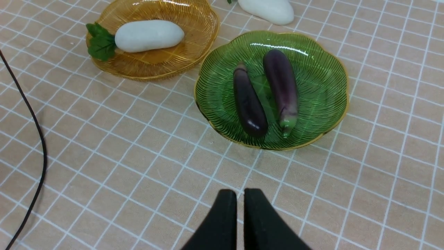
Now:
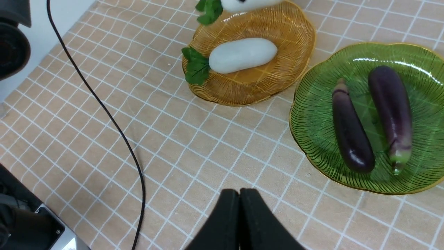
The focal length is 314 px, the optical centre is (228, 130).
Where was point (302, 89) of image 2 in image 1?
[207, 67]
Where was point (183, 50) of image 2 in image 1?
[88, 26]
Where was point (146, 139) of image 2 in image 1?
[40, 115]
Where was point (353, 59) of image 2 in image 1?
[251, 44]
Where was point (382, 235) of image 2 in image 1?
[274, 189]
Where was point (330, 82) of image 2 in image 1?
[232, 64]
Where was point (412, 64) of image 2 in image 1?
[298, 50]
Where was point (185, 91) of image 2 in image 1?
[87, 68]
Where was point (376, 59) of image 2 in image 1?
[269, 45]
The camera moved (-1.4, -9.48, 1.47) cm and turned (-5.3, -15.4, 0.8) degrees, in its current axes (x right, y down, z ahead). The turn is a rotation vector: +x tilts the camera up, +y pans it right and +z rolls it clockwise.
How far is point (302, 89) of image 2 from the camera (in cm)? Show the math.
Match in image 1: (207, 67)
Lens distortion: small
Without the rotation = (207, 67) rotated by (5.3, 15.4, -0.8) degrees = (292, 34)
Shift in y = 34 - 89 = -55 px
Pixels from centre = 34 - 130 = -96 px
Depth = (focal length · move down - pixels from centre · move ahead) / shift = (314 · (-9.48) - (-96) · 1.47) / (-55) = (-2976.72 - (-141.12)) / (-55) = -2835.6 / (-55) = 51.6 cm
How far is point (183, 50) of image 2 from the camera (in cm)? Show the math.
Match in image 1: (88, 26)
Lens distortion: small
Without the rotation = (88, 26) rotated by (5.3, 15.4, -0.8) degrees = (176, 4)
Shift in y = 4 - 50 = -46 px
Pixels from centre = 4 - 130 = -126 px
Depth = (focal length · move down - pixels from centre · move ahead) / shift = (314 · (-9.48) - (-126) · 1.47) / (-46) = (-2976.72 - (-185.22)) / (-46) = -2791.5 / (-46) = 60.7 cm
